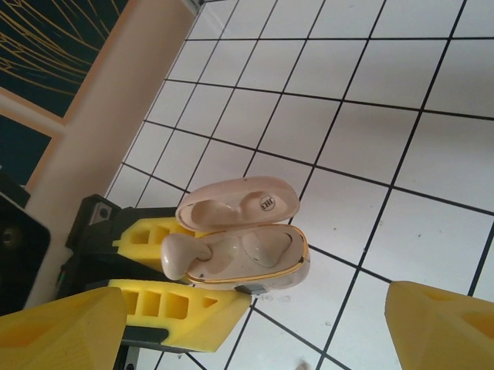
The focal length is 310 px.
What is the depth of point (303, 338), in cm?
34.3
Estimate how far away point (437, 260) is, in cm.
30.3
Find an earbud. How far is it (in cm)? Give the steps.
Pixel: (181, 248)
Opposite edges: (162, 264), (199, 240)
Apparent size = sqrt((199 - 162)^2 + (264 - 240)^2) = 44 px
Physical size: about 1.8 cm
Depth = focal length * physical size / apparent size = 310 * 1.8 / 44 = 12.7 cm
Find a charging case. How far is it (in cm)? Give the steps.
Pixel: (259, 254)
Opposite edges: (234, 180), (250, 293)
Apparent size = sqrt((250 - 234)^2 + (293 - 180)^2) = 114 px
Physical size: about 4.7 cm
Depth = focal length * physical size / apparent size = 310 * 4.7 / 114 = 12.8 cm
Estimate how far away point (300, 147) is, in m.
0.427
